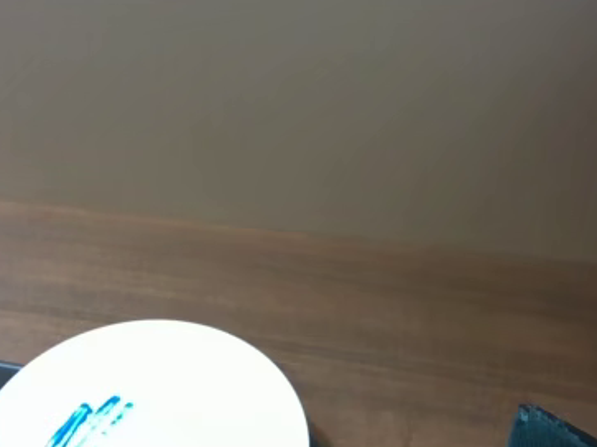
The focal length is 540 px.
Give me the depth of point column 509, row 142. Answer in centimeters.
About 57.0cm
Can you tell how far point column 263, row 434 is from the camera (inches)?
About 11.9in
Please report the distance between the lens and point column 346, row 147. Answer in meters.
About 0.582m
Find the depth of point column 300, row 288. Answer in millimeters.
About 513mm
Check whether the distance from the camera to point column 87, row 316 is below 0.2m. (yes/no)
No
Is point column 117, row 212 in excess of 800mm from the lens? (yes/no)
No
